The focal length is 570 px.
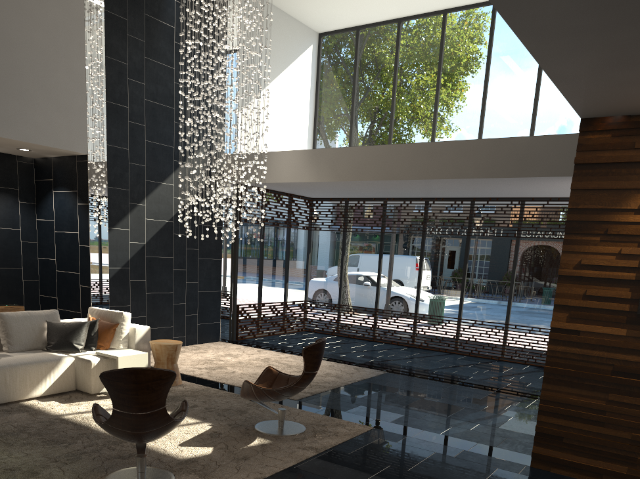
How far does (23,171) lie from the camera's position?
8634mm

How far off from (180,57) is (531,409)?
6.57m

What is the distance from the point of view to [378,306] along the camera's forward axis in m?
11.4

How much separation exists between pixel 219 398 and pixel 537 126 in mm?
7006

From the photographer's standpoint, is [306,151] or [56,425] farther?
[306,151]

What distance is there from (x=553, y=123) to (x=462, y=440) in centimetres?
641

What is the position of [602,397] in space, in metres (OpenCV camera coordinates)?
(2.23, 1.23, 4.33)

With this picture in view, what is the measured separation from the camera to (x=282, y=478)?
3.99m

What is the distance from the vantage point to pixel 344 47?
12.1 metres

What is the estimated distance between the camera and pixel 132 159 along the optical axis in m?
8.66

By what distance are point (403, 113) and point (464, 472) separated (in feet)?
26.7

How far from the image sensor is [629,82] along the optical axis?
147 inches

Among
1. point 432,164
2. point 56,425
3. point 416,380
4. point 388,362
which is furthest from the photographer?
point 388,362

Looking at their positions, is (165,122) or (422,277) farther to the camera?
(422,277)

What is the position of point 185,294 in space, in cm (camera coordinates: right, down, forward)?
(-224, 90, 949)

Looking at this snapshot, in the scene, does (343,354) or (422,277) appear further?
(422,277)

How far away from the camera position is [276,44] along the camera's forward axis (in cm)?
1137

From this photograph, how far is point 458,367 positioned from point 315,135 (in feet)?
19.1

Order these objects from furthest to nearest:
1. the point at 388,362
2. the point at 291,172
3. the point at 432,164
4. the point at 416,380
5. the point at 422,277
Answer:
the point at 422,277
the point at 291,172
the point at 388,362
the point at 432,164
the point at 416,380

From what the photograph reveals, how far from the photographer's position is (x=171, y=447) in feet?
14.8

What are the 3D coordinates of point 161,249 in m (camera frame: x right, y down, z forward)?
(-2.48, 0.16, 9.09)

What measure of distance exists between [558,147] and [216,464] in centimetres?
579

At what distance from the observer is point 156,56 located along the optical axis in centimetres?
907
